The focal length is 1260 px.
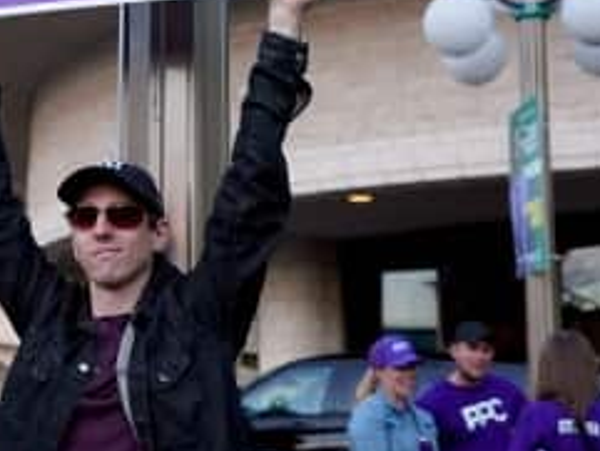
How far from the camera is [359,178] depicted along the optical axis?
16.0 metres

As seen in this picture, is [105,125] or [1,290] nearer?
[1,290]

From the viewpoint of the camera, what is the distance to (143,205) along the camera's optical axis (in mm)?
2731

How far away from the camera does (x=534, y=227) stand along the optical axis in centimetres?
781

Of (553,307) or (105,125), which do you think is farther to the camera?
(105,125)

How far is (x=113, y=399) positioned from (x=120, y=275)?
0.96 ft

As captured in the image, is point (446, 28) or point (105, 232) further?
point (446, 28)

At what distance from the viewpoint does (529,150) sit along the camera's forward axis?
26.2 feet

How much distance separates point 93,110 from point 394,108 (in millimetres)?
5405

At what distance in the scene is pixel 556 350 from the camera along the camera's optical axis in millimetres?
5301

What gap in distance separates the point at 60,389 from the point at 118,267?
0.99 ft

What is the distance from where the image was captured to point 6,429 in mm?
2651

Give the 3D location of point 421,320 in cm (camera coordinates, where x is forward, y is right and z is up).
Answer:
(2001, 187, -147)

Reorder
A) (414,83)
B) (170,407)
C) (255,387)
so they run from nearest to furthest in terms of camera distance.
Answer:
(170,407)
(255,387)
(414,83)

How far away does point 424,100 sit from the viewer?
16.1 metres

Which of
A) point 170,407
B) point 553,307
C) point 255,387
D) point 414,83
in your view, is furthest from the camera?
point 414,83

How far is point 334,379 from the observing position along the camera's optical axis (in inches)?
527

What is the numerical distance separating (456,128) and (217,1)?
12734 mm

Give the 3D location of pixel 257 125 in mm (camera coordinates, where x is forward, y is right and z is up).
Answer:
(2745, -93, 215)

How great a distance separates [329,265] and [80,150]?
4.29 meters

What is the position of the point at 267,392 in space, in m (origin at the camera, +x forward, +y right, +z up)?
(13.64, -0.35, -1.80)

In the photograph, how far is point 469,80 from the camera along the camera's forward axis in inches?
351

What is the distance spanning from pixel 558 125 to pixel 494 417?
28.0ft
